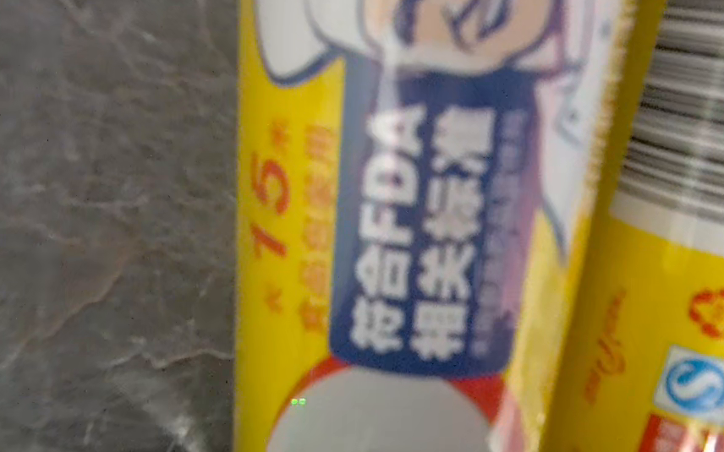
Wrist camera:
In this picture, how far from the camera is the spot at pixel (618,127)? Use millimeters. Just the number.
80
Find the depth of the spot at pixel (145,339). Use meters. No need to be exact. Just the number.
0.09
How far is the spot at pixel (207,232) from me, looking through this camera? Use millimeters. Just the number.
84
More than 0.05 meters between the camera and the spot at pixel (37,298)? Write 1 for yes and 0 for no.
1
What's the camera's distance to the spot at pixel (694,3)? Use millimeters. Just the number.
73
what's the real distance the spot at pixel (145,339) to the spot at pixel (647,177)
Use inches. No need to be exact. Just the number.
3
